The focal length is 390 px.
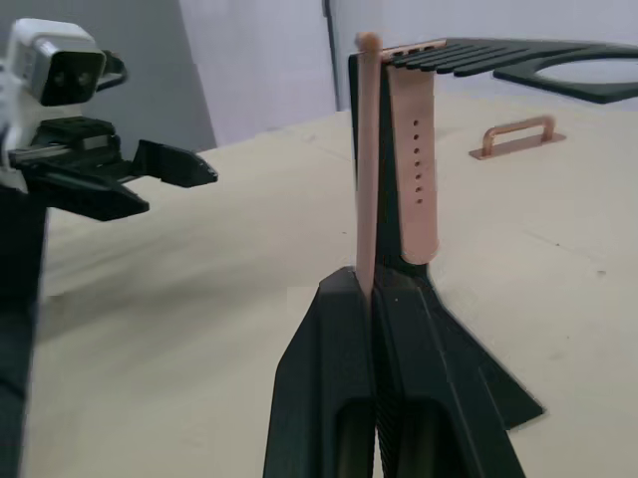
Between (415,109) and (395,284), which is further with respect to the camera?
(415,109)

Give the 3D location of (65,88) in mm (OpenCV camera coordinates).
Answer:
(-158, -92, 241)

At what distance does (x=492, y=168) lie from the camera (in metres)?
0.469

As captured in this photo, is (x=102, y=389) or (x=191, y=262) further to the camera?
(x=191, y=262)

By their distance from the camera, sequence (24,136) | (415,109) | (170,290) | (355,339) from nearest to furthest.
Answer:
1. (355,339)
2. (415,109)
3. (24,136)
4. (170,290)

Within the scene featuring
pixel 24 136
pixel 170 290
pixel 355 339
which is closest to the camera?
pixel 355 339

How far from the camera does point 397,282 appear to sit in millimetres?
78

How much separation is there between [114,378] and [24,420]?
0.050m

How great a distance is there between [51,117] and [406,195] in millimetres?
229

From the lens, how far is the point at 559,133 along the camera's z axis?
53.7 centimetres

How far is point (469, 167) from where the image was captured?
0.476 meters

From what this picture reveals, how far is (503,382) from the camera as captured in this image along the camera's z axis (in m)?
0.213

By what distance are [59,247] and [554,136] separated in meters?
0.621

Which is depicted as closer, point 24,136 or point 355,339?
point 355,339

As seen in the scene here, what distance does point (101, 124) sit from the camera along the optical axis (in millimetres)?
264

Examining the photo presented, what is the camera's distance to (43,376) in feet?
0.847

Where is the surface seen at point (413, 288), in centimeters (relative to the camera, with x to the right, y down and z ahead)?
(1.8, 1.0, 7.6)

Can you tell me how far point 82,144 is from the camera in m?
0.248

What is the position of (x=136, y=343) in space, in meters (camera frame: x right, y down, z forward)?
(-0.129, 0.075, 0.274)

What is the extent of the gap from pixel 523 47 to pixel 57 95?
257 mm

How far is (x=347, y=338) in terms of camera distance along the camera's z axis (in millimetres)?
66

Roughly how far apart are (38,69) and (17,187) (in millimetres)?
72

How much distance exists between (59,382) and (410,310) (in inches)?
10.66
